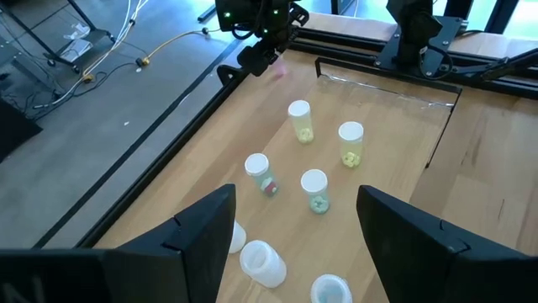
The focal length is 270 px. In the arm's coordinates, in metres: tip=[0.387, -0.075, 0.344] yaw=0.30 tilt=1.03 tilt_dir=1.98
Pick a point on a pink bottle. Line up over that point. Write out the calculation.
Pink bottle: at (258, 172)
Where the gripper would land: (315, 285)
Error right in the picture ~ -0.051 m
Error up in the picture ~ 0.117 m
Picture right, in the arm's axes = (cos(yaw), sin(yaw)) = (cos(0.30), sin(0.30)) = (0.955, 0.296)
Picture up, in the arm's axes = (-sin(yaw), cos(yaw)) = (-0.296, 0.955)
Move = error right * picture right + error up * picture up = -0.051 * (0.955, 0.296) + 0.117 * (-0.296, 0.955) = (-0.083, 0.097) m
New position = tip + move = (0.387, -0.075) + (-0.083, 0.097) = (0.304, 0.022) m
Distance to move = sqrt((-0.083)**2 + 0.097**2) = 0.128 m
Lined up to begin with (within 0.02 m)? 0.128 >= 0.02, so no
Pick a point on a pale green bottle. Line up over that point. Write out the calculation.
Pale green bottle: at (315, 189)
Where the gripper would land: (315, 285)
Error right in the picture ~ 0.009 m
Error up in the picture ~ 0.086 m
Picture right, in the arm's axes = (cos(yaw), sin(yaw)) = (cos(0.30), sin(0.30)) = (0.955, 0.296)
Picture up, in the arm's axes = (-sin(yaw), cos(yaw)) = (-0.296, 0.955)
Move = error right * picture right + error up * picture up = 0.009 * (0.955, 0.296) + 0.086 * (-0.296, 0.955) = (-0.017, 0.085) m
New position = tip + move = (0.387, -0.075) + (-0.017, 0.085) = (0.370, 0.010) m
Distance to move = sqrt((-0.017)**2 + 0.085**2) = 0.087 m
Lined up to begin with (within 0.02 m)? 0.087 >= 0.02, so no
